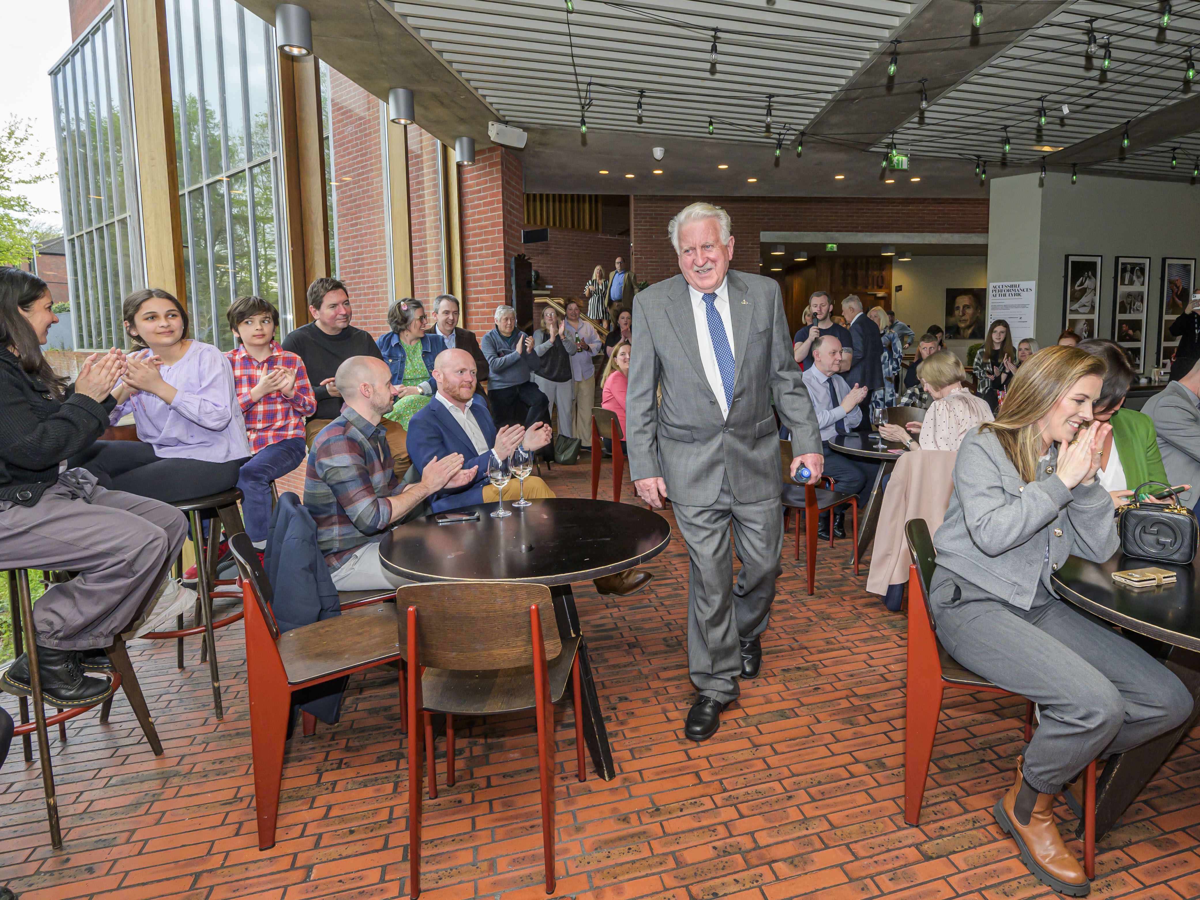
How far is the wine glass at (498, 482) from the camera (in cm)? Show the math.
Edges: (495, 450), (502, 518)
Physical size ≈ 25.8 cm
Size in pixels = sqrt((502 - 495)^2 + (518 - 450)^2) = 68 px
Focal length ≈ 770 px
Depth = focal length * physical size / size in pixels = 770 * 25.8 / 68 = 292.1 cm
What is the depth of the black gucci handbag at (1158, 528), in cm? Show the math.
Edges: (1157, 481), (1157, 561)
Physical size ≈ 23.0 cm
Size in pixels = 561 - 481 = 80 px
Depth = focal length * physical size / size in pixels = 770 * 23.0 / 80 = 221.4 cm
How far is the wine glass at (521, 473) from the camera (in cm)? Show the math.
Edges: (521, 446), (517, 507)
Physical size ≈ 24.1 cm
Size in pixels = sqrt((521 - 517)^2 + (507 - 446)^2) = 61 px
Depth = focal length * physical size / size in pixels = 770 * 24.1 / 61 = 304.2 cm
